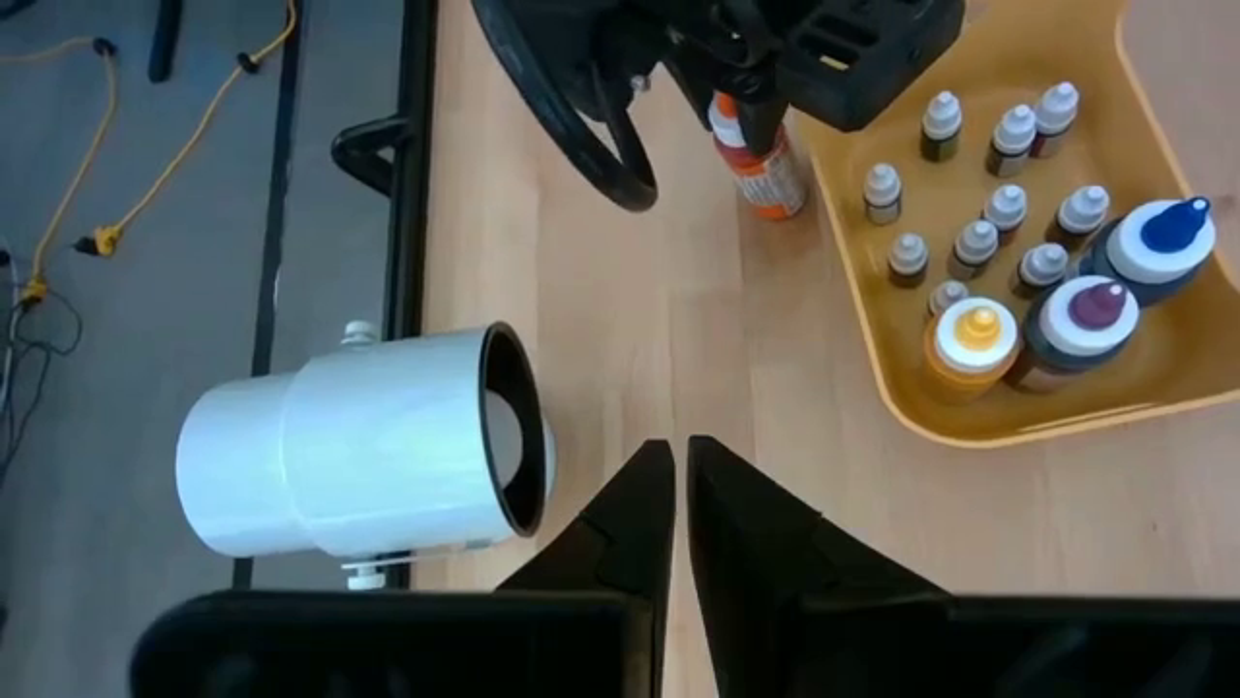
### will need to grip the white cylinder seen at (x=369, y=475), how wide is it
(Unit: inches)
3.8 inches, roughly.

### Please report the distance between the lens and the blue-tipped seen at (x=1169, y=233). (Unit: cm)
Roughly 21.9 centimeters.

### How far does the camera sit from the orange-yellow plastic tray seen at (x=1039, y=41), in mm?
Roughly 305 millimeters.

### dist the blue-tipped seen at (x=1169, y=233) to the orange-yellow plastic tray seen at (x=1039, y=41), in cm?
The distance is about 14.1 centimeters.

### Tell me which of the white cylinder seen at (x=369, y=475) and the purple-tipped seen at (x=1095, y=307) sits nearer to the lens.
The purple-tipped is nearer.

